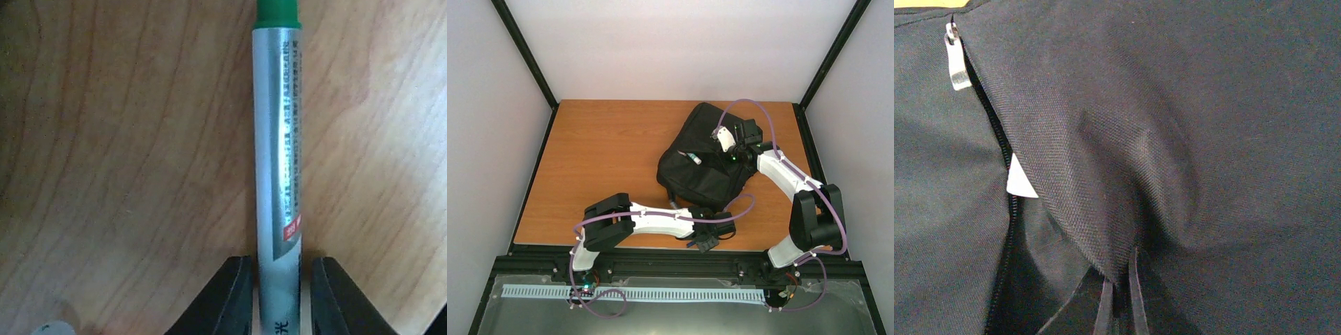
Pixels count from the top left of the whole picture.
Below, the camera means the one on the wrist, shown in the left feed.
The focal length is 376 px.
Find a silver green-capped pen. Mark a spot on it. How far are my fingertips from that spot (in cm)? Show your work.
Where the fingertips would meet: pixel (282, 279), depth ≈ 9.5 cm
Silver green-capped pen: pixel (279, 144), depth ≈ 8.1 cm
Forward = object depth - fingertip depth = 8.1 - 9.5 = -1.4 cm
Right of the fingertips ≈ -0.1 cm
Down from the fingertips ≈ -3.4 cm
Straight-line distance = √(forward² + right² + down²) = √((-1.4)² + (-0.1)² + (-3.4)²) = 3.7 cm
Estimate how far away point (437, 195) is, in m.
0.090
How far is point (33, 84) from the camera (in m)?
0.095
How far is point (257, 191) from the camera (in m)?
0.087
